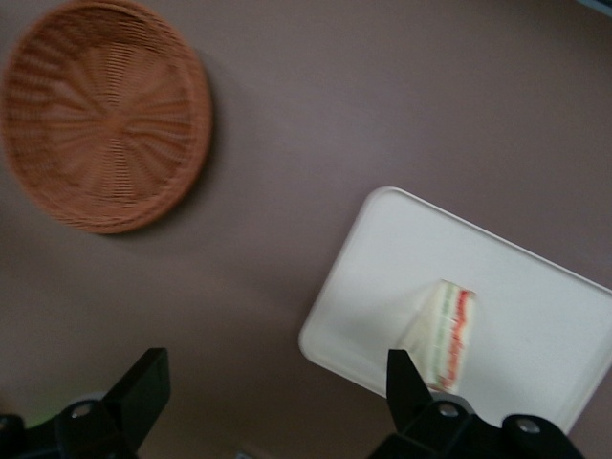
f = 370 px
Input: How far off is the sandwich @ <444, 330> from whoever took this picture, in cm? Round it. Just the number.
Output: 46
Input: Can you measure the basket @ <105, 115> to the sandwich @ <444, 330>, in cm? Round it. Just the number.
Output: 53
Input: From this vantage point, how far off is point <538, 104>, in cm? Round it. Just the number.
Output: 47
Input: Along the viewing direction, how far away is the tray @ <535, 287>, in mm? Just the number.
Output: 488
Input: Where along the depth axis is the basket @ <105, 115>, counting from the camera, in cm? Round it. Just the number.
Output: 51
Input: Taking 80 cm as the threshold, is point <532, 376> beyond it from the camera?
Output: No
